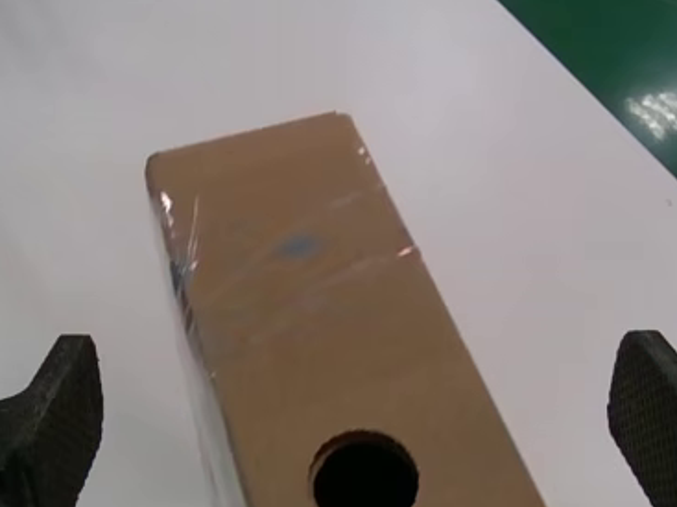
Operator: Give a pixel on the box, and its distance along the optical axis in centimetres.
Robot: [336, 292], 16.6 centimeters
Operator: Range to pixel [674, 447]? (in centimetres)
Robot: About 12.7 centimeters.
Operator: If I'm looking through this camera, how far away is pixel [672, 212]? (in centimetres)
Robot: About 47.7 centimeters.
